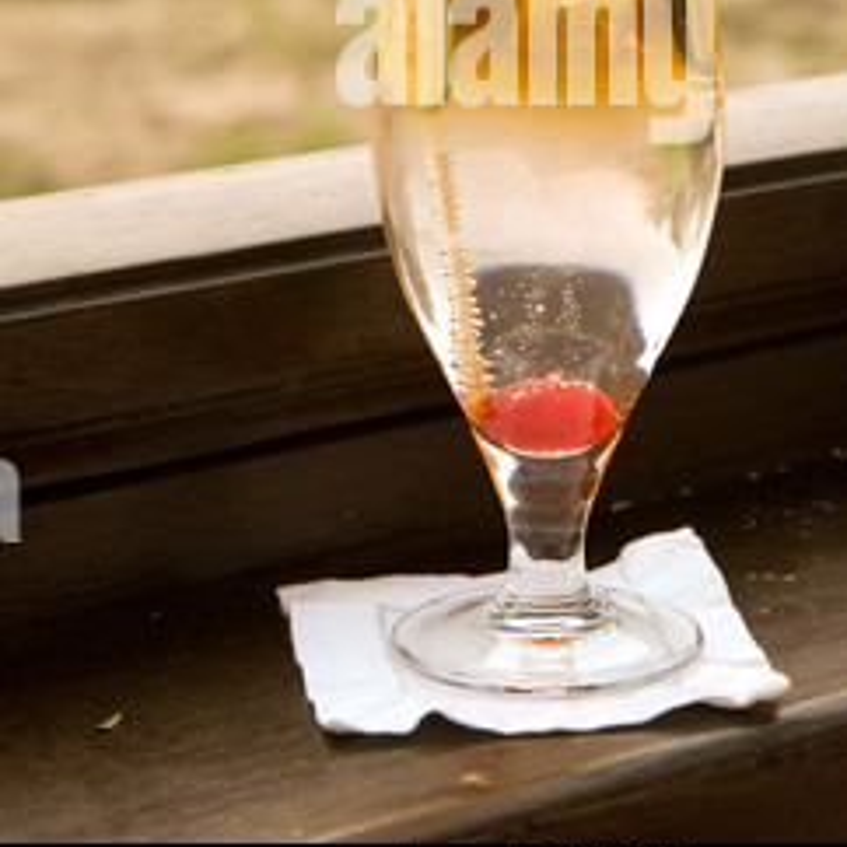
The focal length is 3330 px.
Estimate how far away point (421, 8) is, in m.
0.716
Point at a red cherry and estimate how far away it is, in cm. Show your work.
Pixel: (547, 418)
Edge pixels: (481, 421), (614, 414)
Size in pixels = sqrt((614 - 481)^2 + (421 - 414)^2) = 133 px
Physical size ≈ 3.0 cm
Distance = focal length * physical size / size in pixels = 3330 * 3.0 / 133 = 75.1 cm
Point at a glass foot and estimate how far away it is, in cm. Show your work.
Pixel: (544, 645)
Edge pixels: (390, 642), (701, 645)
Size in pixels = sqrt((701 - 390)^2 + (645 - 642)^2) = 311 px
Physical size ≈ 7.1 cm
Distance = focal length * physical size / size in pixels = 3330 * 7.1 / 311 = 76.0 cm
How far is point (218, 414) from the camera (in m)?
0.794
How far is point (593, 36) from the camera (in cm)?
70.9
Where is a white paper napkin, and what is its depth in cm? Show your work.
Pixel: (407, 698)
Edge pixels: (299, 663), (754, 642)
Size in pixels = sqrt((754 - 299)^2 + (663 - 642)^2) = 455 px
Physical size ≈ 10.4 cm
Distance = focal length * physical size / size in pixels = 3330 * 10.4 / 455 = 76.1 cm
